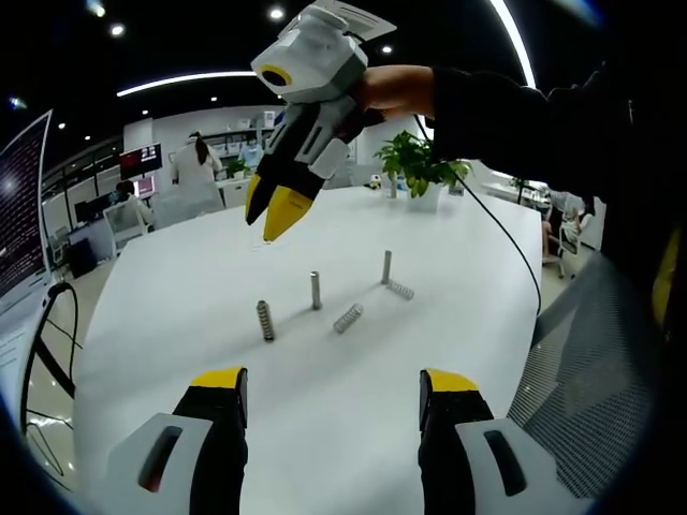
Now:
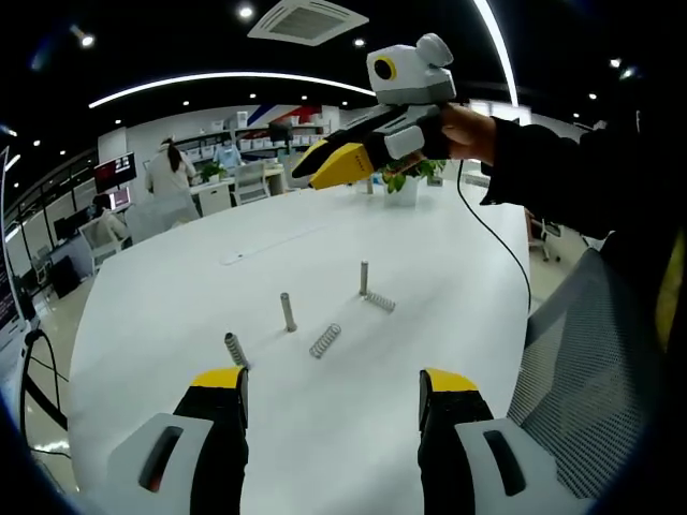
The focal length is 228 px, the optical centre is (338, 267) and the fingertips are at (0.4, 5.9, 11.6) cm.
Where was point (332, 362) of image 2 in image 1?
[352, 340]
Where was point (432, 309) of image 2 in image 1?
[448, 302]
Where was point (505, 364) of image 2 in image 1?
[511, 359]
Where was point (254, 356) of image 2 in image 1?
[280, 329]
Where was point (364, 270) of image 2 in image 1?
[387, 259]
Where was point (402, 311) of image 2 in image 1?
[420, 300]
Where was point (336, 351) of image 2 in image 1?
[358, 330]
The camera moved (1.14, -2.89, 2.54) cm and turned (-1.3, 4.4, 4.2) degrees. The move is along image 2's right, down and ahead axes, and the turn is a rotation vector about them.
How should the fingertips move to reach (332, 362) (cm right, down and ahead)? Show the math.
In image 1: (352, 340)
Lens distortion: too large to triangulate
Depth by eye ≈ 25.3 cm
Right of the camera ≈ -0.8 cm
Down from the camera ≈ 11.3 cm
From the fingertips = (right, down, depth) - fingertips = (-0.8, 11.3, 25.3) - (0.4, 5.9, 11.6) = (-1.2, 5.4, 13.7) cm
Between the fingers? no
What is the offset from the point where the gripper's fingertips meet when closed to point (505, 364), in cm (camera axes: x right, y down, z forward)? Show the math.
In image 1: (511, 359)
Lens distortion: too large to triangulate
Depth by eye ≈ 21.3 cm
Right of the camera ≈ 21.2 cm
Down from the camera ≈ 12.4 cm
From the fingertips = (right, down, depth) - fingertips = (21.2, 12.4, 21.3) - (0.4, 5.9, 11.6) = (20.8, 6.5, 9.7) cm
Between the fingers? no
